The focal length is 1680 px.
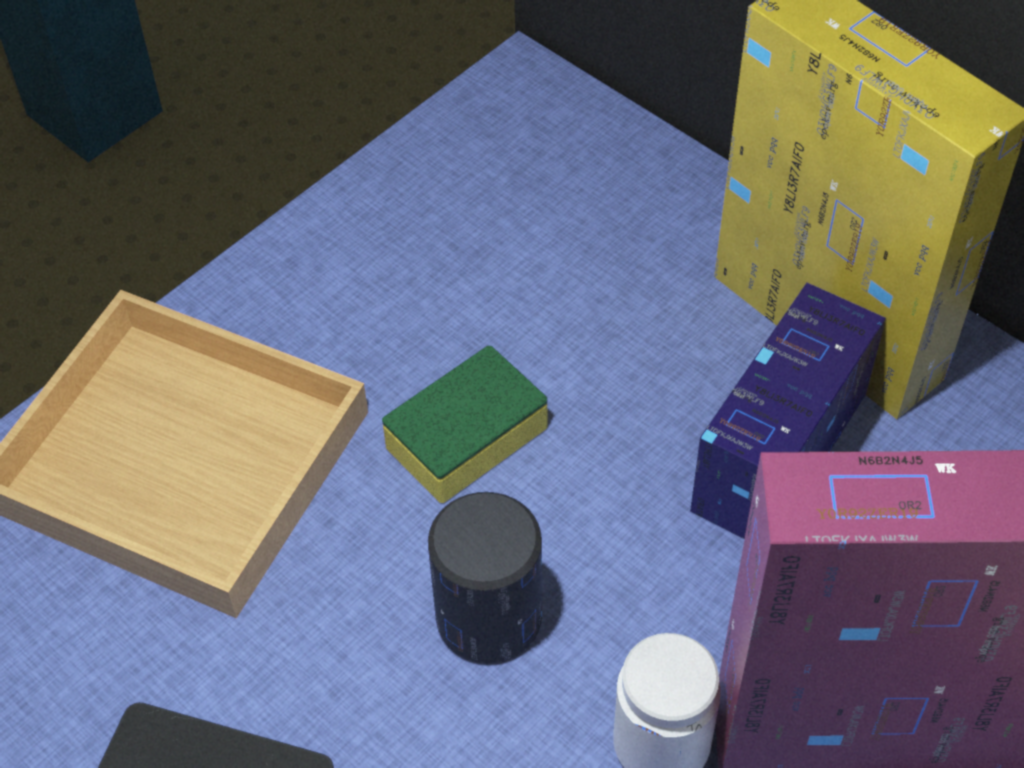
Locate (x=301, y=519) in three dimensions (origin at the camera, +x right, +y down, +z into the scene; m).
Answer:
(-0.153, 0.099, 1.221)

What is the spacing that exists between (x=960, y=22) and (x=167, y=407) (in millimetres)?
644

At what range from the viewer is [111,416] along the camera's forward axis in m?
1.275

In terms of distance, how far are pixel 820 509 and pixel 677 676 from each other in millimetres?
212

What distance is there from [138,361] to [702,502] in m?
0.452

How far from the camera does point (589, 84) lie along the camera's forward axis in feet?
4.870

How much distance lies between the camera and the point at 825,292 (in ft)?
3.987

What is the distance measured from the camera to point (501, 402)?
1232 mm

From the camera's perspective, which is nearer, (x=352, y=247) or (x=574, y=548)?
(x=574, y=548)

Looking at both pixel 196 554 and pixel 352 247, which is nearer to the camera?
pixel 196 554

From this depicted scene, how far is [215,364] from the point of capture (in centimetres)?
130.2

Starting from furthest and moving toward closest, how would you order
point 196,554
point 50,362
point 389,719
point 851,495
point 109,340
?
point 50,362
point 109,340
point 196,554
point 389,719
point 851,495

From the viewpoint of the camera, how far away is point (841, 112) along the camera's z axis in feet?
3.646

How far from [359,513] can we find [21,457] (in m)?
0.255

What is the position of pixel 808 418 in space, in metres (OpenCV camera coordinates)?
(0.203, 0.024, 1.150)

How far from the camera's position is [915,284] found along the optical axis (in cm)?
115.4

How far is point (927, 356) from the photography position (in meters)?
1.221
